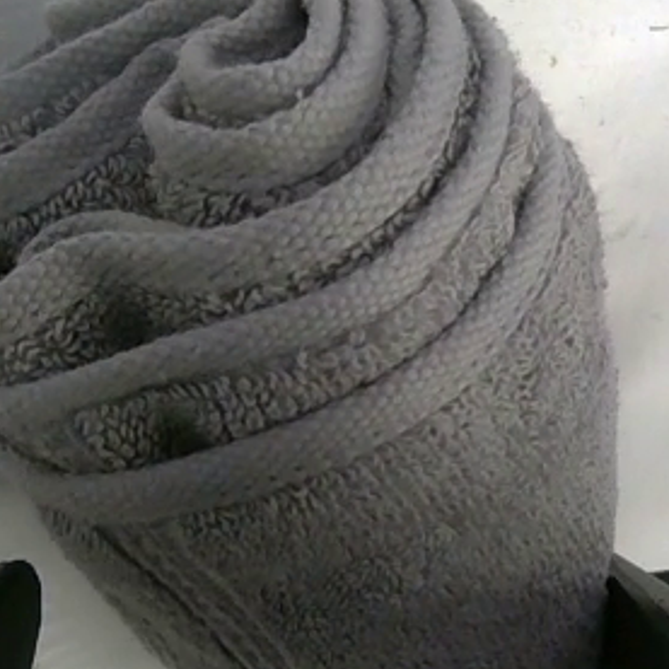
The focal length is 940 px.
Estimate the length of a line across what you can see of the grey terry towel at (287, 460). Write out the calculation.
Real span ~ 7.5 cm
Endpoints: (109, 598), (598, 221)
Span in pixels = sqrt((598 - 109)**2 + (598 - 221)**2) = 617 px
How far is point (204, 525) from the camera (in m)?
0.10
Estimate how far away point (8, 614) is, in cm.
13.4
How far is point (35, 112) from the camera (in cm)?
10.9
